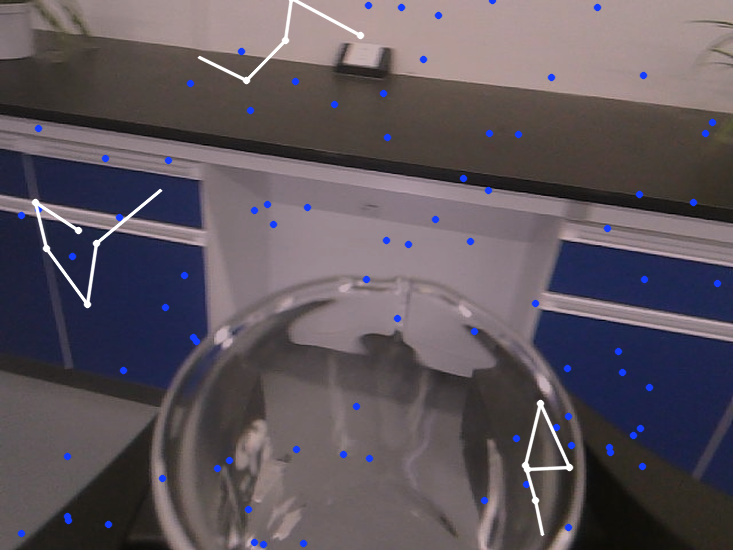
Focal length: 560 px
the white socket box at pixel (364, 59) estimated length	0.15 metres
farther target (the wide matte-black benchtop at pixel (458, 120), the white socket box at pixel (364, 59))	the white socket box
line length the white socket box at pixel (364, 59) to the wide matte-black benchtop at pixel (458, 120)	0.47 metres
